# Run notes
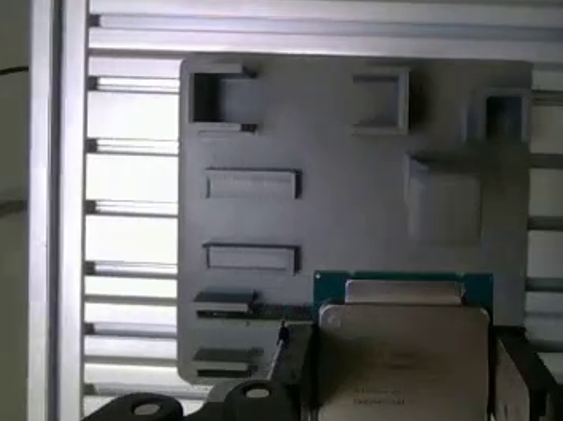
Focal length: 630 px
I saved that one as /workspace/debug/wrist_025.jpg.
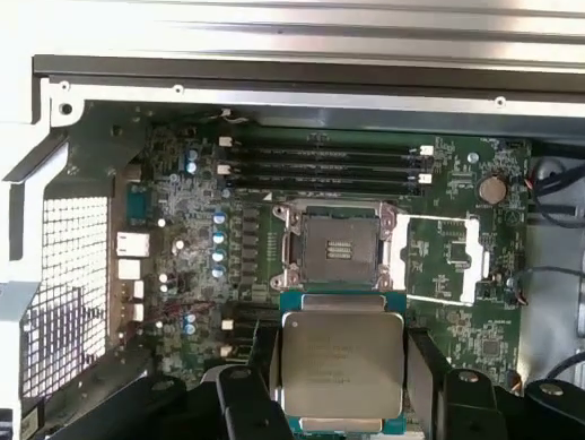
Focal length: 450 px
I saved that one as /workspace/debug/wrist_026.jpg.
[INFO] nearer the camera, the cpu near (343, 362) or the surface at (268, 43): The cpu near (343, 362)
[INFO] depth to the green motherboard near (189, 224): 348 mm
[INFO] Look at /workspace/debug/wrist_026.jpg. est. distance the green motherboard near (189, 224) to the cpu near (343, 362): 219 mm
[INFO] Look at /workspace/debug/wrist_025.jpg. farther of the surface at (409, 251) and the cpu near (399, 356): The surface at (409, 251)
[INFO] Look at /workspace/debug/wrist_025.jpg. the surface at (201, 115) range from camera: 372 mm
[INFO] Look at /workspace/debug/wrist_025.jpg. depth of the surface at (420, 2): 374 mm
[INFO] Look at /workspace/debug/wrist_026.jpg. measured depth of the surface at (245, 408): 96 mm
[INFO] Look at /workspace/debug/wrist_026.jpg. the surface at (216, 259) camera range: 340 mm
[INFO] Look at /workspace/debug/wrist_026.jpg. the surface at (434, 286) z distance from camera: 343 mm
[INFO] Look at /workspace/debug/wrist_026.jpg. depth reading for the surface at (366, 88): 188 mm
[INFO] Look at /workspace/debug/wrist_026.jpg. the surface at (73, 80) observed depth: 194 mm
